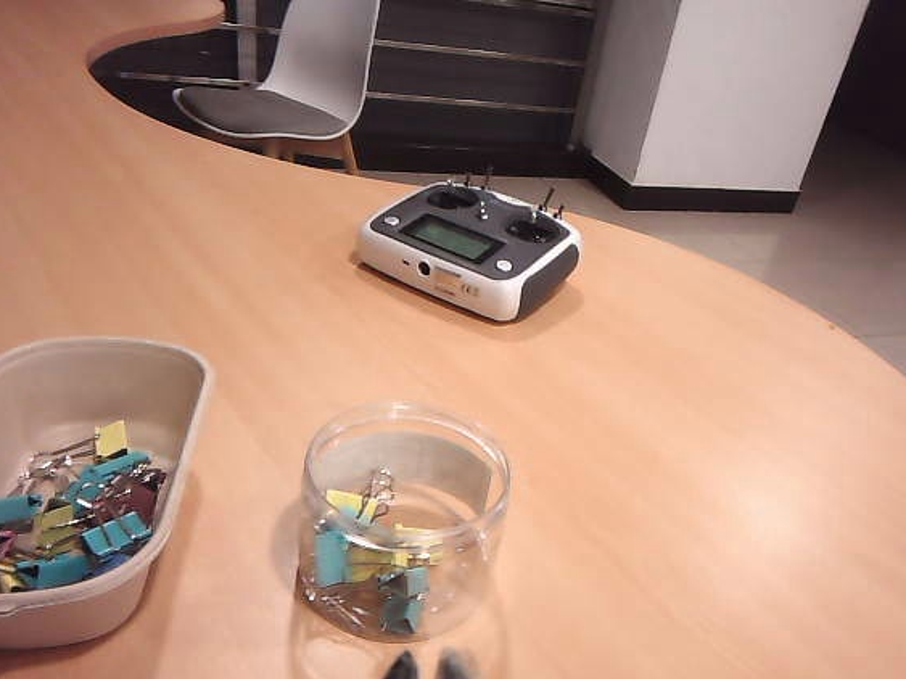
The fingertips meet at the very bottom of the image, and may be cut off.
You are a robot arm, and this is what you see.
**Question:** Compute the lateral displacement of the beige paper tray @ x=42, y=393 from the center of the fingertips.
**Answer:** left: 24.3 centimetres

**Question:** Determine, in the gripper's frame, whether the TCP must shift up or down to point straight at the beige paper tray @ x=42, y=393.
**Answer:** down

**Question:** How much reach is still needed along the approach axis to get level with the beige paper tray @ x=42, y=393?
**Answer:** approx. 27.5 centimetres

